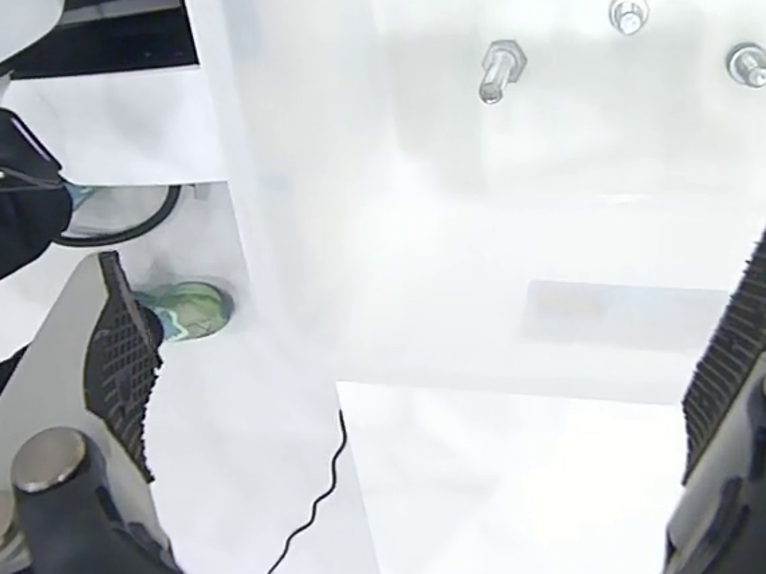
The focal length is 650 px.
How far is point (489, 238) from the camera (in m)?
0.263
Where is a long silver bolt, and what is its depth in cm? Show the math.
Location: (501, 64)
Opposite edges: (484, 102), (515, 41)
Apparent size = √((515 − 484)² + (102 − 41)²) = 68 px
Actual size ≈ 2.4 cm
Depth = focal length × actual size / apparent size = 650 × 2.4 / 68 = 22.9 cm
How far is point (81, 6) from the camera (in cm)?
61.6
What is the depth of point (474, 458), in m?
0.321
